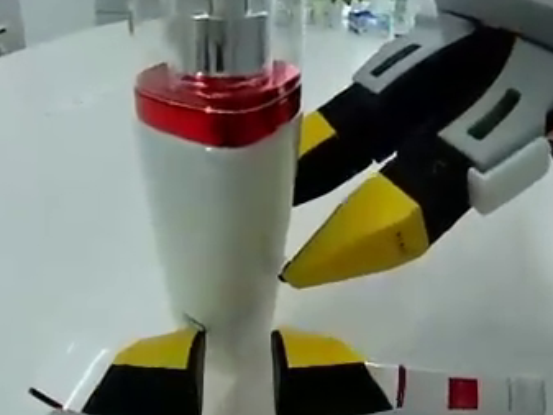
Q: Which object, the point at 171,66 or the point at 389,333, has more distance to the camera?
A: Probably the point at 389,333.
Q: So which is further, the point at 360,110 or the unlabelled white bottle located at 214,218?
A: The more distant is the point at 360,110.
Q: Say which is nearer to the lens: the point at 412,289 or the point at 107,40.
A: I'd say the point at 412,289.
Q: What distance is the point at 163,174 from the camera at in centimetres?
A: Around 8.2 cm.
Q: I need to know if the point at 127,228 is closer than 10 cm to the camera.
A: no
